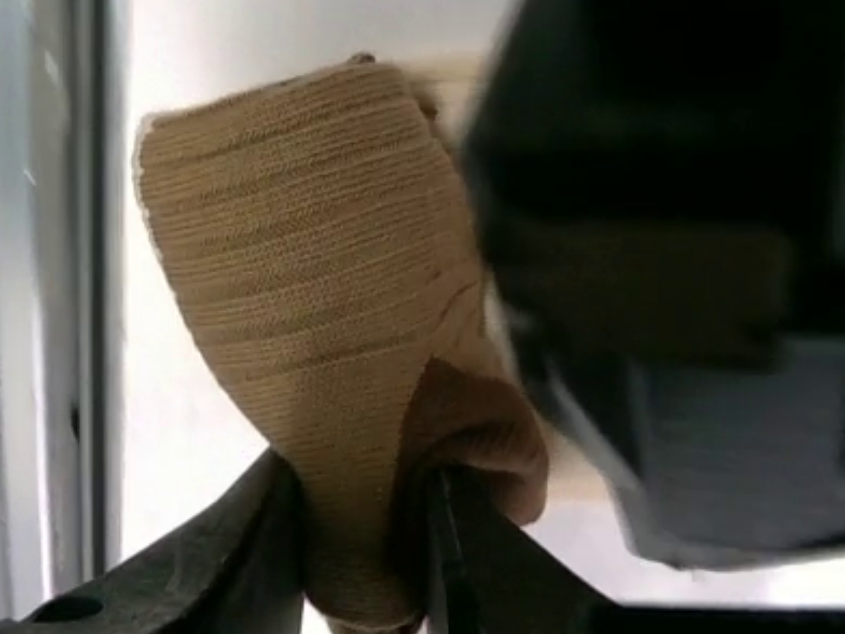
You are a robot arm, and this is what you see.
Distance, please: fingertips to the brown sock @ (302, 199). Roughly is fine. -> 5cm
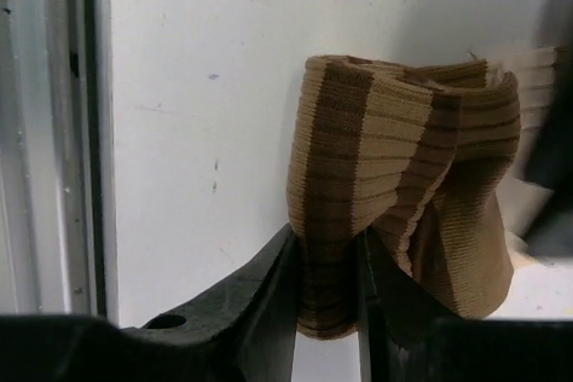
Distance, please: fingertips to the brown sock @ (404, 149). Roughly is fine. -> 4cm
